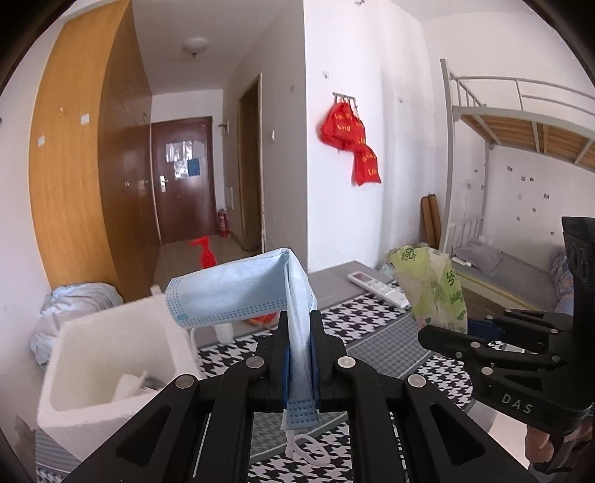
distance from camera to the point at 455,201? 72.9in.
distance from camera to the point at 367,270? 26.5in.
distance from camera to the point at 392,231? 76.2in.
distance from camera to the point at 438,98? 66.3in.
distance from camera to the point at 410,262? 5.9in.
